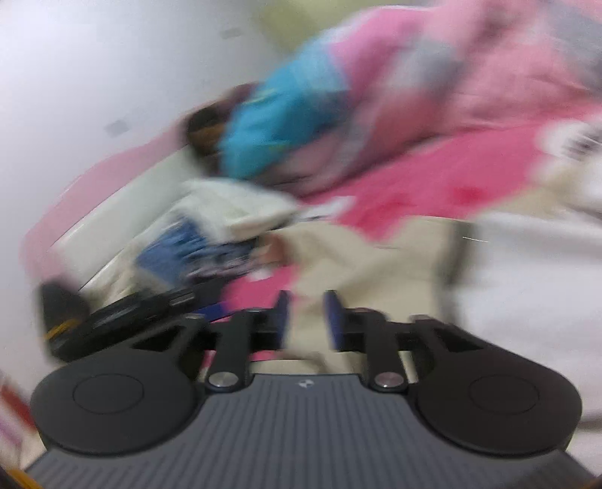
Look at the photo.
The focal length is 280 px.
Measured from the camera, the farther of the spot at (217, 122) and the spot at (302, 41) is the spot at (302, 41).
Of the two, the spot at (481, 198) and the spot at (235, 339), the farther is the spot at (481, 198).
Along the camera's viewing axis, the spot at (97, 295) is 767 mm out.
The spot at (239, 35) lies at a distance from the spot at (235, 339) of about 2603 mm.
